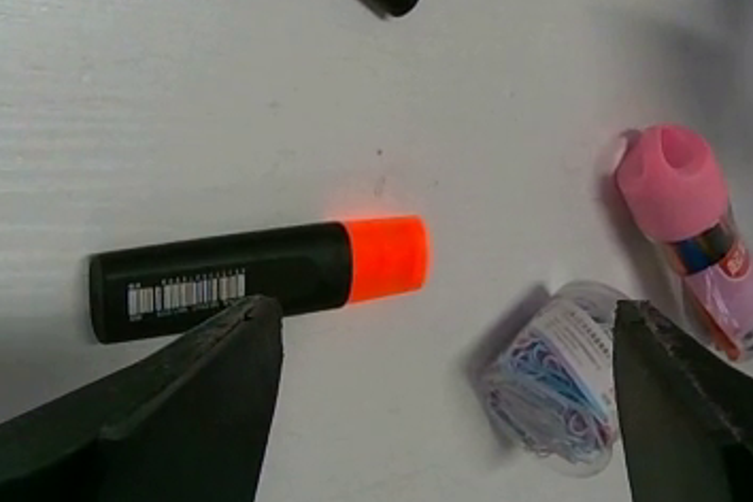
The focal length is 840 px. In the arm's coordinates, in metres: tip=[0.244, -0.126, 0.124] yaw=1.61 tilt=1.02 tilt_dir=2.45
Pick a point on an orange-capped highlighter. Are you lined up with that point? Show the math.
Orange-capped highlighter: at (145, 290)
Spot straight below the gripper: (149, 228)
Error right in the image ~ -0.008 m
Error up in the image ~ -0.014 m
Image right, in the arm's axes = (cos(yaw), sin(yaw)) = (cos(1.61), sin(1.61)) = (-0.039, 0.999)
Image up, in the arm's axes = (-sin(yaw), cos(yaw)) = (-0.999, -0.039)
Move = error right * image right + error up * image up = -0.008 * (-0.039, 0.999) + (-0.014) * (-0.999, -0.039) = (0.014, -0.007) m
Goal = tip + move = (0.244, -0.126) + (0.014, -0.007) = (0.258, -0.133) m
Length of the move = sqrt(0.014**2 + (-0.007)**2) = 0.016 m
Lined up (within 0.02 m)? 0.016 < 0.02, so yes
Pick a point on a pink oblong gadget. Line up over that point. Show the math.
Pink oblong gadget: at (671, 181)
Spot straight below the gripper: (149, 228)
Error right in the image ~ 0.213 m
Error up in the image ~ -0.007 m (measured parallel to the ground, though from here the point appears above the landing spot)
Image right, in the arm's axes = (cos(yaw), sin(yaw)) = (cos(1.61), sin(1.61)) = (-0.039, 0.999)
Image up, in the arm's axes = (-sin(yaw), cos(yaw)) = (-0.999, -0.039)
Move = error right * image right + error up * image up = 0.213 * (-0.039, 0.999) + (-0.007) * (-0.999, -0.039) = (-0.001, 0.213) m
Goal = tip + move = (0.244, -0.126) + (-0.001, 0.213) = (0.243, 0.087) m
Length of the move = sqrt((-0.001)**2 + 0.213**2) = 0.213 m
Lined up already (within 0.02 m)? 0.213 >= 0.02, so no
